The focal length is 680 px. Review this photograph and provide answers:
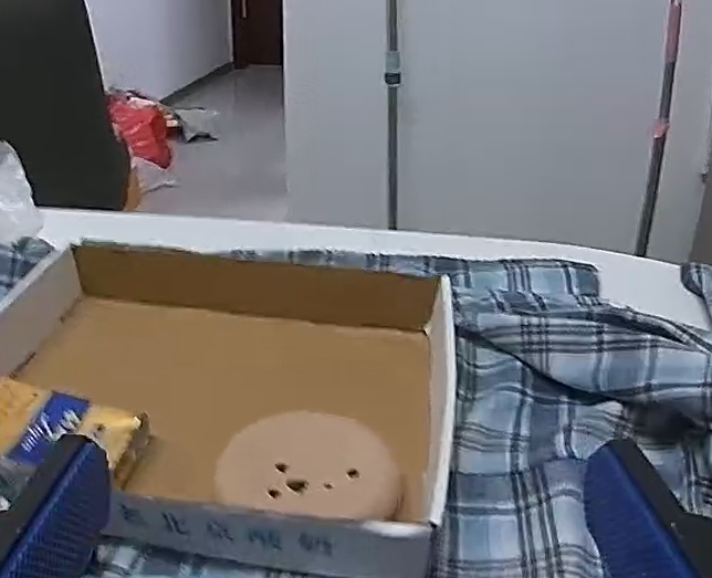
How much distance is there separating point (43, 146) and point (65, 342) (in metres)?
0.868

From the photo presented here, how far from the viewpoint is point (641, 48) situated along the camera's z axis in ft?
4.101

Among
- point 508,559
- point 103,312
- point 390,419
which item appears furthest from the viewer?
point 103,312

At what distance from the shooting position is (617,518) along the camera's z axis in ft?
0.323

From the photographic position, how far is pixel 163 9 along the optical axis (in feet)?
10.686

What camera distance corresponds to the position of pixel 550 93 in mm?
1345

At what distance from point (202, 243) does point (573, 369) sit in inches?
11.55

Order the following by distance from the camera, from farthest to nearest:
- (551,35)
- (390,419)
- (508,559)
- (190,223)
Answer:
(551,35) > (190,223) > (390,419) > (508,559)

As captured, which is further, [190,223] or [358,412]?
[190,223]

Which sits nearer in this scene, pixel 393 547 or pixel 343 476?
pixel 393 547

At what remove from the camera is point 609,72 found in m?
1.292

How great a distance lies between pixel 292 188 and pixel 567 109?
25.89 inches

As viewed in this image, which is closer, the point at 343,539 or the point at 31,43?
the point at 343,539

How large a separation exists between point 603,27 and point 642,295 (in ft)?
3.277

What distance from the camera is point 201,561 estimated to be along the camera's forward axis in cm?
26.3

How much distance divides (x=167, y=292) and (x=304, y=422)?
154 mm

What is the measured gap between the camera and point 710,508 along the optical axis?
269 millimetres

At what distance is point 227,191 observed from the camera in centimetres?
255.4

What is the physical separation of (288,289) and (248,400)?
81mm

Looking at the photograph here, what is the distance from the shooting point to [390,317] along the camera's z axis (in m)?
0.404

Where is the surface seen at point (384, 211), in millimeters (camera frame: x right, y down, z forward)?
(65, -178, 1565)

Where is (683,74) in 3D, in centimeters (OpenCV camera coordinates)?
(68.8, -44.0, 125.3)

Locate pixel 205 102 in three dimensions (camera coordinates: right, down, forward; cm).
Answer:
(-83.8, -103.5, 361.9)
